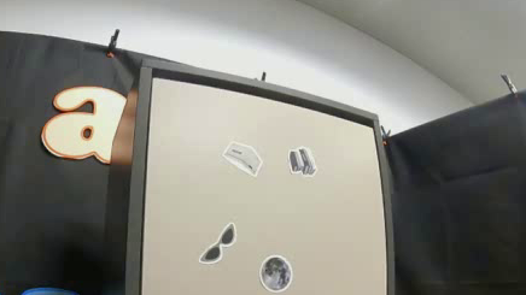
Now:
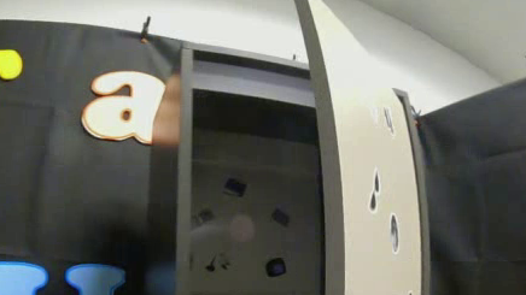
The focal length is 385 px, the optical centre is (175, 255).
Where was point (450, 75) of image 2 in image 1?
[422, 95]
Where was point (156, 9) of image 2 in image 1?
[126, 21]
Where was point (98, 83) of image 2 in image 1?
[60, 99]
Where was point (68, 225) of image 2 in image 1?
[23, 246]
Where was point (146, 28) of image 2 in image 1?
[114, 42]
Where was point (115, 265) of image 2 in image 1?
[70, 289]
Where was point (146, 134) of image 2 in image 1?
[106, 153]
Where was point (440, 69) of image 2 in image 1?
[413, 89]
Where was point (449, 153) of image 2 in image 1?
[418, 175]
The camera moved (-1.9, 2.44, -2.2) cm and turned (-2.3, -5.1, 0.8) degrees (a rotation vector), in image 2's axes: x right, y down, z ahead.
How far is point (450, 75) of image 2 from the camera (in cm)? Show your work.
Same point in image 1: (422, 95)
Lens distortion: too large to triangulate
Depth by eye ≈ 150.9 cm
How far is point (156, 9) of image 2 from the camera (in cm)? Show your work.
Same point in image 1: (126, 21)
Lens distortion: too large to triangulate
Depth by eye ≈ 101.6 cm
